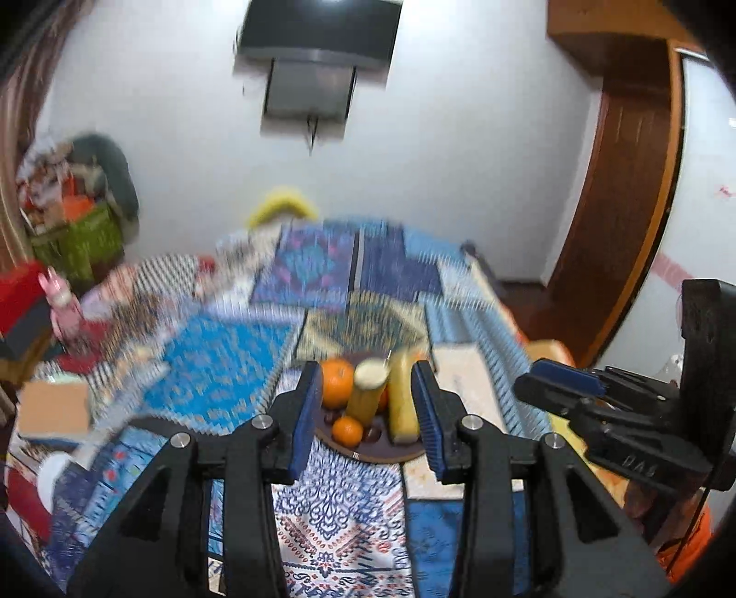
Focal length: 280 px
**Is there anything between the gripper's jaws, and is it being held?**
A yellowish cylinder is between them, but it's unclear if it's gripped

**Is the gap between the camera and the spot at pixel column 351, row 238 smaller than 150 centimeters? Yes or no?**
yes

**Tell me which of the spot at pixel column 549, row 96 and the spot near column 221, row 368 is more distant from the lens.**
the spot at pixel column 549, row 96

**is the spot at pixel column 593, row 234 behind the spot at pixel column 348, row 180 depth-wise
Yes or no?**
yes

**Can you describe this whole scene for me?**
A black gripper reaches over a surface covered in patchwork-style patterned cloth, mostly in blues, toward a dark round dish with orange and yellowish items. A dark screen is mounted on the pale wall behind, with a brown wooden door to the right. On the left are a pink rabbit figure and a pile of assorted belongings, and another black gripper-like device pokes in from the right.

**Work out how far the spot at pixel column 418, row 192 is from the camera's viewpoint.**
152 centimeters

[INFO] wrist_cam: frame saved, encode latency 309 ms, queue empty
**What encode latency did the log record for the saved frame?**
The log recorded an encode latency of 309 ms.

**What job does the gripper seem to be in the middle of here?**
Picking up a yellowish cylindrical object

